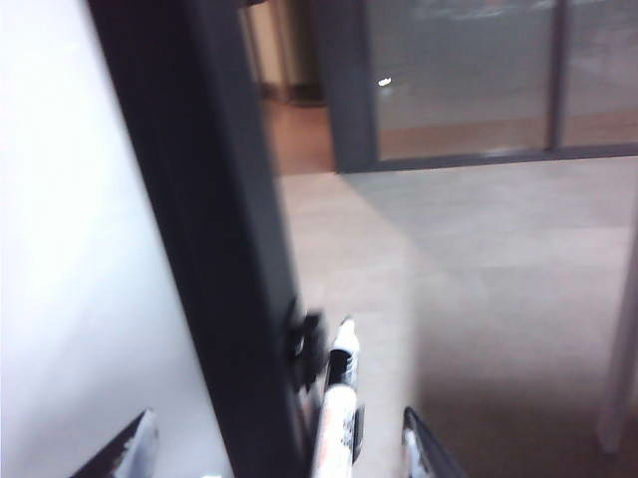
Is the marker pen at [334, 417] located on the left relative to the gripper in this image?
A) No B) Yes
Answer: A
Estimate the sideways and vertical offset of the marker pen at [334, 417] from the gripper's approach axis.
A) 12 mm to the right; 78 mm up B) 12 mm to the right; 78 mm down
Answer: B
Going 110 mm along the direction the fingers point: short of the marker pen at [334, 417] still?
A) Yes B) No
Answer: B
